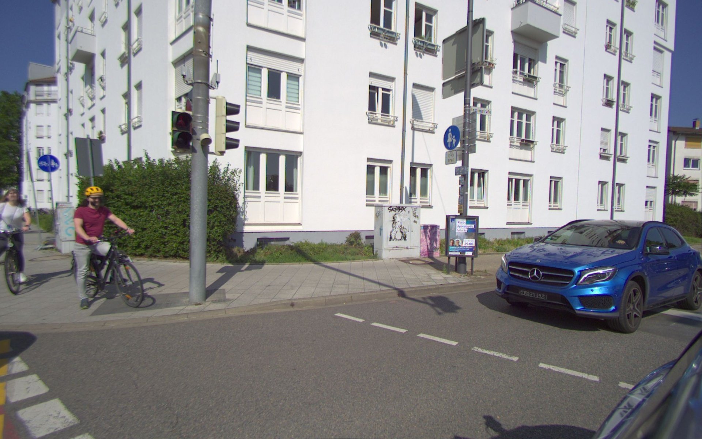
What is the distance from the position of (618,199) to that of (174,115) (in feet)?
78.5

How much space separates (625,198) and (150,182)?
24.5 metres

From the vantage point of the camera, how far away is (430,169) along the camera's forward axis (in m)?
14.0

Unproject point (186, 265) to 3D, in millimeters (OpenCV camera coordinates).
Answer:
(-3814, 1146, 8669)

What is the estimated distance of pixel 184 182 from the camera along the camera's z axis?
9194mm

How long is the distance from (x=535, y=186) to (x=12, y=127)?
80.4 metres

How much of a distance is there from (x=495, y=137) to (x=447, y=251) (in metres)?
9.10

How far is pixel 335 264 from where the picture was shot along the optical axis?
9104 mm

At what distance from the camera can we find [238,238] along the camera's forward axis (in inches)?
412

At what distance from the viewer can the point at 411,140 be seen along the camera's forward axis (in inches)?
525

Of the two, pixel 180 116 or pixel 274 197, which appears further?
pixel 274 197

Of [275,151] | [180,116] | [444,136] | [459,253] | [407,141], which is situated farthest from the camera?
[407,141]

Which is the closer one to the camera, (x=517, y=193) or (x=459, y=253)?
(x=459, y=253)

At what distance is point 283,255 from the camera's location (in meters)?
9.50

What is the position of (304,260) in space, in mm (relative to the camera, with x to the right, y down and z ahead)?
(-1069, 1120, 9294)

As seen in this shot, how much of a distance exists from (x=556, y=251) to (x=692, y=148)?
63.2 metres

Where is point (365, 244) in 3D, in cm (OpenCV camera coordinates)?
(59, 88, 1115)

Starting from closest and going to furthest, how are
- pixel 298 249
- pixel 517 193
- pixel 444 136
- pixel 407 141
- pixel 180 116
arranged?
pixel 180 116, pixel 444 136, pixel 298 249, pixel 407 141, pixel 517 193

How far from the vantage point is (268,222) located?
11634 millimetres

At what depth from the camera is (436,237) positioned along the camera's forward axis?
11062 millimetres

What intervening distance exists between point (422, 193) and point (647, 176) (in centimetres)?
1747

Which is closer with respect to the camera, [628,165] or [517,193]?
[517,193]

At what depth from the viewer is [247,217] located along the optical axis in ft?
35.5
